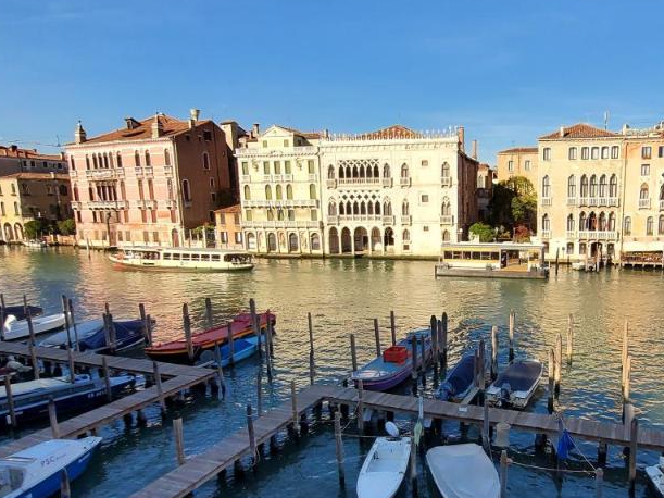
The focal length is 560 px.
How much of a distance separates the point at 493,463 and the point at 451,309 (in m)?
22.7

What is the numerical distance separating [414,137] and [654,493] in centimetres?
5163

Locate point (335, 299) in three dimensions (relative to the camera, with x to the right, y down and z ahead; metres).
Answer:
(0.53, 3.79, 41.99)

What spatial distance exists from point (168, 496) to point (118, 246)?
68.4m

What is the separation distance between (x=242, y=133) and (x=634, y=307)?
61.6 meters

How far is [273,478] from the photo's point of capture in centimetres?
1597

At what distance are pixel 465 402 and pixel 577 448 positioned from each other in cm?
389

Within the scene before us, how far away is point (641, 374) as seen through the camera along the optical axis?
69.3 ft

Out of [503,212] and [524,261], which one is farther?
[503,212]

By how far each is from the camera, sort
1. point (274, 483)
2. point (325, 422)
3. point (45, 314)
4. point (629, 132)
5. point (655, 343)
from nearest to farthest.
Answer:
point (274, 483), point (325, 422), point (655, 343), point (45, 314), point (629, 132)

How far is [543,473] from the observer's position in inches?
572

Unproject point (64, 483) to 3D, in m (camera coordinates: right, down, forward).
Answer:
(-5.25, 4.80, 12.55)

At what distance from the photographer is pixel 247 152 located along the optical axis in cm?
6786

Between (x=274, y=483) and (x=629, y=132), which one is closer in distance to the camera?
(x=274, y=483)

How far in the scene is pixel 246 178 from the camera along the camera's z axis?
68602 millimetres

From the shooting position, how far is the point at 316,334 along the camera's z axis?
3183 centimetres

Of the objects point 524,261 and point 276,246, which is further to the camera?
point 276,246

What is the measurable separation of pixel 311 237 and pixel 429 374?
44212 mm

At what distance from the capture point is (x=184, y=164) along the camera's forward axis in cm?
7271

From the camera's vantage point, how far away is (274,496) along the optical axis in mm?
15062

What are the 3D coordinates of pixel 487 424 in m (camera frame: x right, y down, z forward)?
(4.38, 4.95, 15.05)

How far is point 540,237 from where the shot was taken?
2198 inches

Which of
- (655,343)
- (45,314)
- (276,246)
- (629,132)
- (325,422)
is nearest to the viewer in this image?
(325,422)
